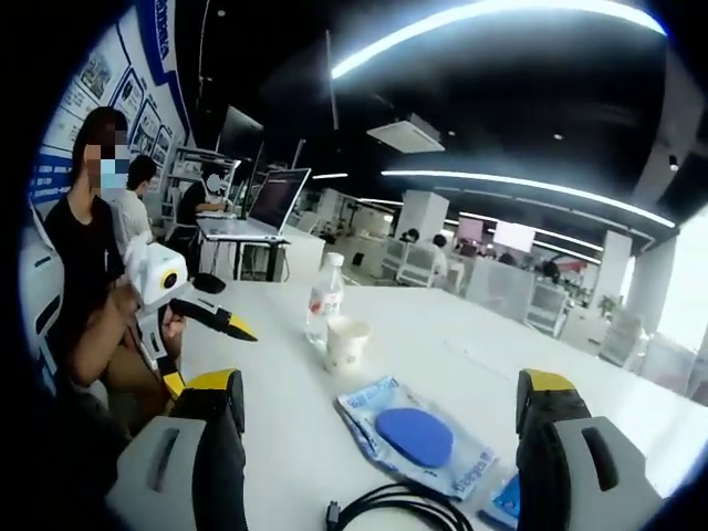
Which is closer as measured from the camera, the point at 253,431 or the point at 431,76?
the point at 253,431

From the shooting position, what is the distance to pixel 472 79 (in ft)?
5.562

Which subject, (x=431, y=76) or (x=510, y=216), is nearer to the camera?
(x=431, y=76)

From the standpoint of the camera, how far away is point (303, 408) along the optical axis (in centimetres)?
25.5

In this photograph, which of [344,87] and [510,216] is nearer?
[344,87]

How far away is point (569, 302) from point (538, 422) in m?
3.285

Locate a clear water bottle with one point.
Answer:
(323,302)

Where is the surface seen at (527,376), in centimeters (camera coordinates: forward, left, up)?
(8.7, -7.1, -5.1)

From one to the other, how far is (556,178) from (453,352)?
4138 mm

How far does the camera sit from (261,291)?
59.2 centimetres

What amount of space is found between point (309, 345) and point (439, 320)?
48.1 cm

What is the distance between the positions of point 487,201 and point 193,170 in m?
6.721

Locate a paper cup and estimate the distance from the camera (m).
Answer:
(345,344), 0.327 m

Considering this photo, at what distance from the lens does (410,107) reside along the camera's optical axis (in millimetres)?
2682

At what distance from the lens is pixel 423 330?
63.6cm

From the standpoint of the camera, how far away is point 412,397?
303mm

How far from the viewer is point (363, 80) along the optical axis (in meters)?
2.226

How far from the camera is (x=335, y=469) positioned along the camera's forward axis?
17.5cm

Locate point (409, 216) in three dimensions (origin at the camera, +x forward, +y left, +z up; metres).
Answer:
(5.332, -0.743, 1.236)
